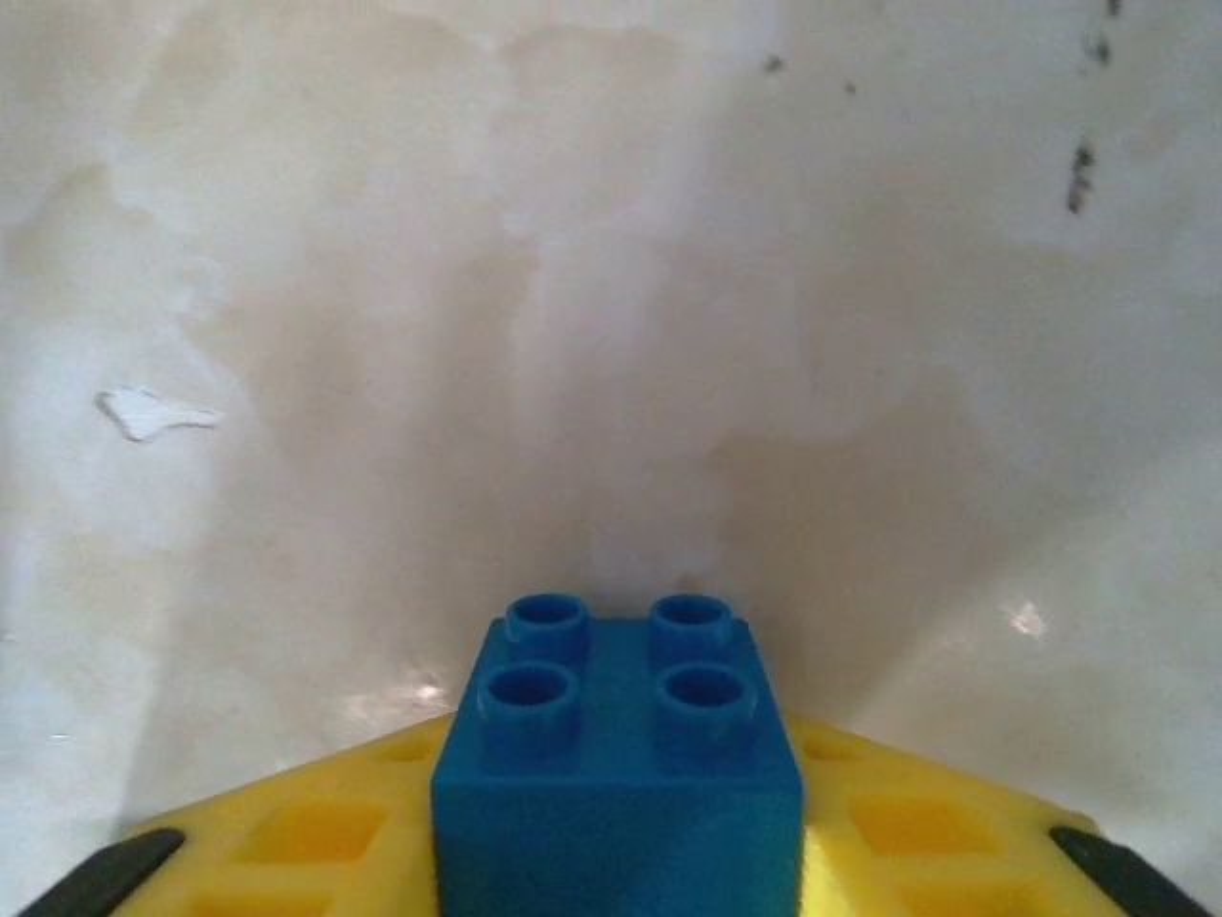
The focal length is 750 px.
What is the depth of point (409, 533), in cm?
9.7
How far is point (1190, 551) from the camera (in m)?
0.084
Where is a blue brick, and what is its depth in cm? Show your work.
Position in the image: (617, 778)
Edges: (442, 755), (791, 755)
Span in pixels = 791 - 442 = 349 px
Physical span: about 3.3 cm
Distance = focal length * physical span / span in pixels = 750 * 3.3 / 349 = 7.1 cm
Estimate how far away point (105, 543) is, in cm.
10.4
